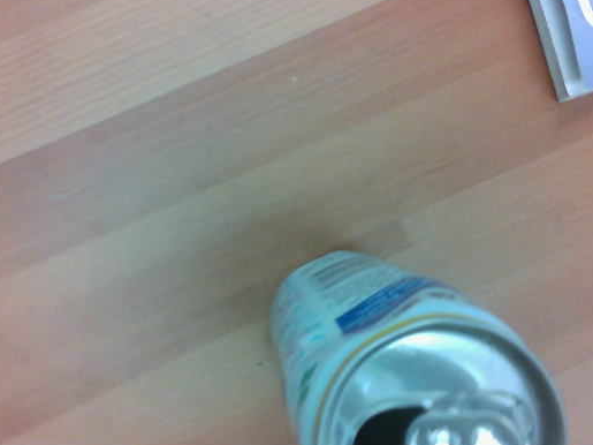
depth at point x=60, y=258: 0.279 metres
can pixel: x=408, y=397
